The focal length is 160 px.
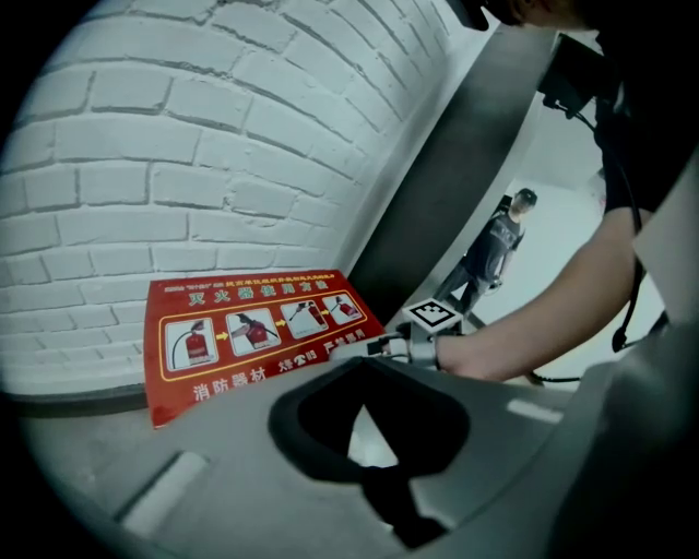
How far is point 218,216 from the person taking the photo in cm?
21.0

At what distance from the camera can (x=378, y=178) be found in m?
0.369

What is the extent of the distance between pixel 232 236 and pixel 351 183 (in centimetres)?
26.6

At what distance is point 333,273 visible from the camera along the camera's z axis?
39.0 cm

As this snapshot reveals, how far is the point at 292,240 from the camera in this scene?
341 mm

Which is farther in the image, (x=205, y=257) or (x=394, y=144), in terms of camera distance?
(x=394, y=144)

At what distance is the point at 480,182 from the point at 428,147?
163mm

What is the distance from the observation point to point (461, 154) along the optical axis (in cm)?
29.0

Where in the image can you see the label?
(252,333)

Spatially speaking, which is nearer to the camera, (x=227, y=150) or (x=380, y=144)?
(x=227, y=150)

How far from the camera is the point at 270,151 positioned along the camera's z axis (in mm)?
205

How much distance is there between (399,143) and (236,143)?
1.134 ft

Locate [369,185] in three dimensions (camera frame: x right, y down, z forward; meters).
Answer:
(0.044, -0.228, 0.371)

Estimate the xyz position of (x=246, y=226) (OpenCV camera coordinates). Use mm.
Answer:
(-184, -90, 252)

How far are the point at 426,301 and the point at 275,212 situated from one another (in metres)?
0.304

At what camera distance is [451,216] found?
0.336 meters

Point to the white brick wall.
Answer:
[220,143]

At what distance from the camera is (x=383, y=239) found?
0.456 metres

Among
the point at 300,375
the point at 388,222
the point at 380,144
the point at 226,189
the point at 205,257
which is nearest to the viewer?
the point at 300,375
